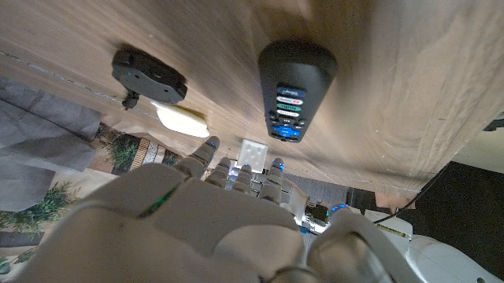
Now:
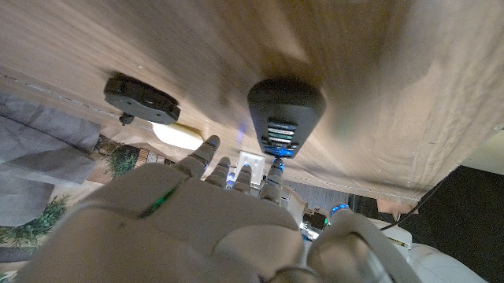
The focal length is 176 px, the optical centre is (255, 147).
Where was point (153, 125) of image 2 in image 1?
[158, 108]
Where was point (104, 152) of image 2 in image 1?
[104, 140]
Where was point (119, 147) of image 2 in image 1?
[120, 136]
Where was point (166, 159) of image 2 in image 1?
[167, 149]
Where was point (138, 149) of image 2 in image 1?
[139, 139]
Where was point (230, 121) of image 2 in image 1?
[236, 103]
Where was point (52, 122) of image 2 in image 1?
[52, 108]
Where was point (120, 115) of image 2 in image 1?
[123, 100]
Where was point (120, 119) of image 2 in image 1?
[123, 102]
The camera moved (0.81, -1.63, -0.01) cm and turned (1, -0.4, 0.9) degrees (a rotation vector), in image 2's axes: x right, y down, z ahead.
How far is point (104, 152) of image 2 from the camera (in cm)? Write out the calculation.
Same point in image 1: (104, 140)
Lens distortion: small
Corrected for the turn = (104, 140) rotated by (-1, 0.4, -0.9) degrees = (106, 145)
Shift in y = 145 - 152 = -7 px, too small to triangulate
Estimated depth ≈ 53.0 cm
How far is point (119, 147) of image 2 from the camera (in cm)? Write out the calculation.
Same point in image 1: (120, 136)
Lens distortion: small
Corrected for the turn = (120, 136) rotated by (-1, 0.4, -0.9) degrees = (122, 141)
Shift in y = 141 - 147 = -6 px, too small to triangulate
Estimated depth ≈ 56.0 cm
